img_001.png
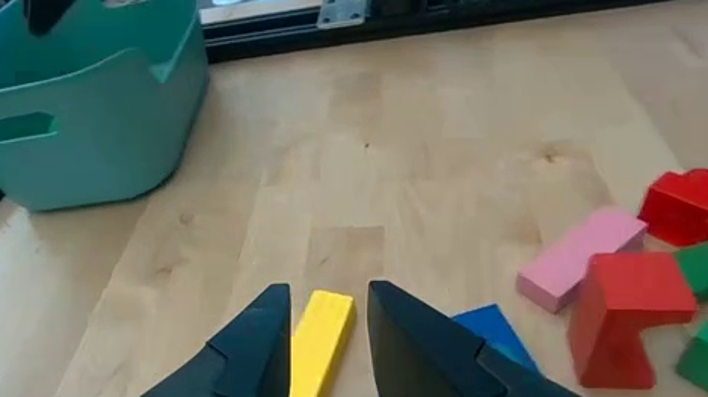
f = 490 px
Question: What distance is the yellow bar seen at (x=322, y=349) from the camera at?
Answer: about 25.2 cm

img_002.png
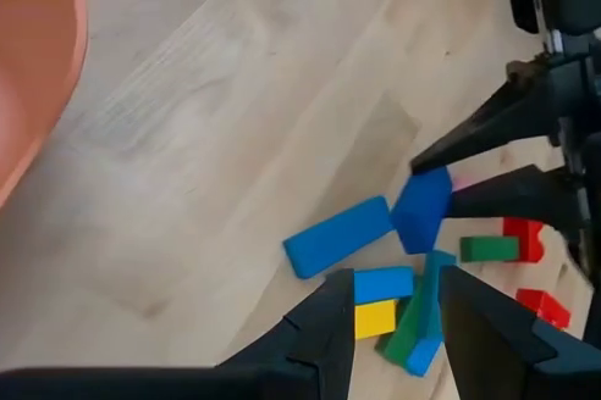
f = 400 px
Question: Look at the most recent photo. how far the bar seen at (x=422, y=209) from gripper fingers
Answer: about 10.5 cm

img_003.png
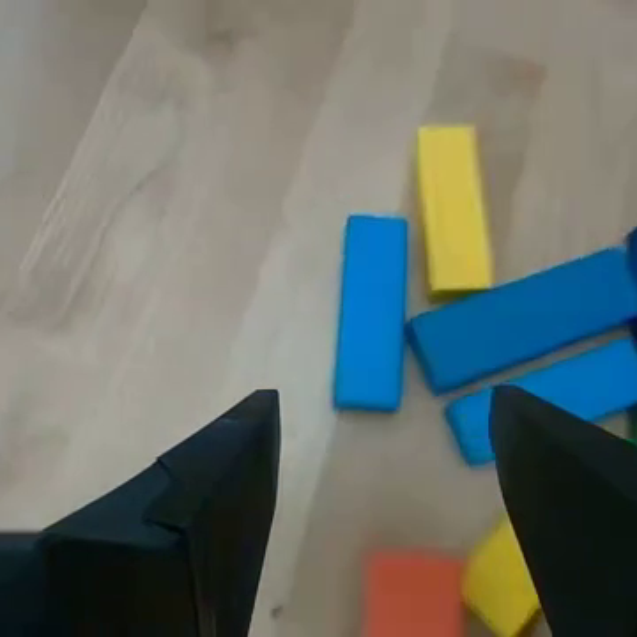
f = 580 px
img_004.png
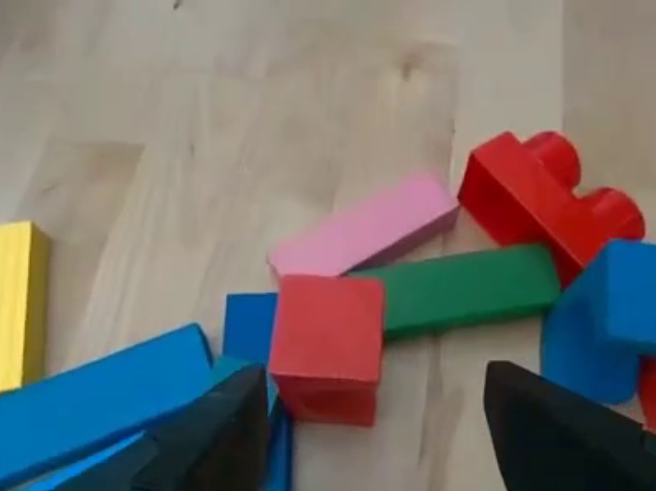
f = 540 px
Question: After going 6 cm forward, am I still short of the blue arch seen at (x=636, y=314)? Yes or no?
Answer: no

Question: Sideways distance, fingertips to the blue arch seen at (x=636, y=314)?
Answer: right by 7.2 cm

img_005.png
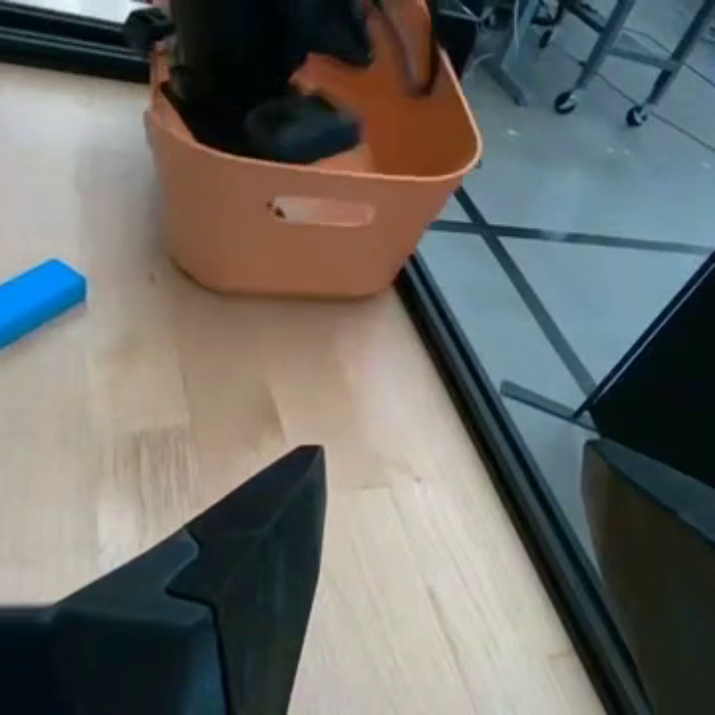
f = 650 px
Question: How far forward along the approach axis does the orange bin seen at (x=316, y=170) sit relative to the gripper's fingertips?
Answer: about 24.8 cm

